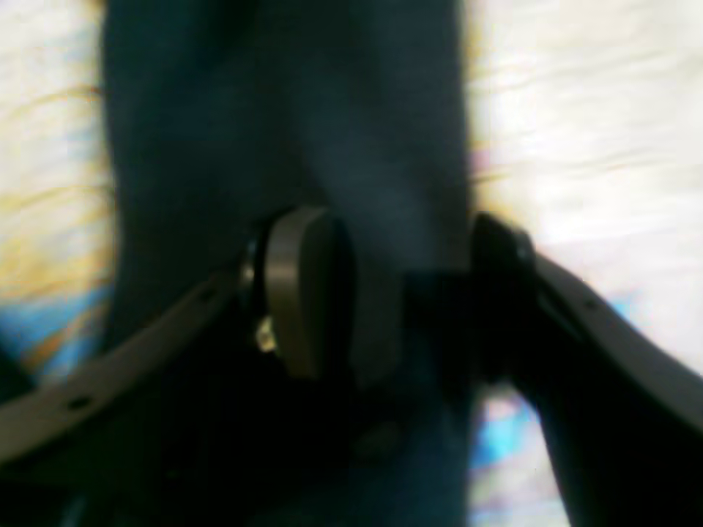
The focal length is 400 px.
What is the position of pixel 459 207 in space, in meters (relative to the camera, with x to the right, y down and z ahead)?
(0.028, -0.015, 0.102)

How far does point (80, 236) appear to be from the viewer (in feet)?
0.42

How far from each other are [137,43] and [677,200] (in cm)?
15.9

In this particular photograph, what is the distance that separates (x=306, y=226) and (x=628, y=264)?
9.4cm

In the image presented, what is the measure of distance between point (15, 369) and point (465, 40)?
16.0 cm

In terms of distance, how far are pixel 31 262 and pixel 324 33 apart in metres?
0.12

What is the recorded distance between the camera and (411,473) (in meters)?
0.11

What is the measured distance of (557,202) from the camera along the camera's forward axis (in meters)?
0.11

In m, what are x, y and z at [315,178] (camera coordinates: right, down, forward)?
(-0.009, -0.023, 0.109)

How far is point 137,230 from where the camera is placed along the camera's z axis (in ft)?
0.39

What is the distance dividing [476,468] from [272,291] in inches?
3.03

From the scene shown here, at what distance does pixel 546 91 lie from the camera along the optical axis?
0.362 ft

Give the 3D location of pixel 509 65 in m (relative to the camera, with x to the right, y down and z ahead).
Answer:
(0.046, -0.057, 0.111)

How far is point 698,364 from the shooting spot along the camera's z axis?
0.11 m

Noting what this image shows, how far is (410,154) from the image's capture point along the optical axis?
0.10 metres

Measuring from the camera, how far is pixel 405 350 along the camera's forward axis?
0.11 meters

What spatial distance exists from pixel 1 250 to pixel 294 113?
106 mm

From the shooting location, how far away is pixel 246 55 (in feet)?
0.36
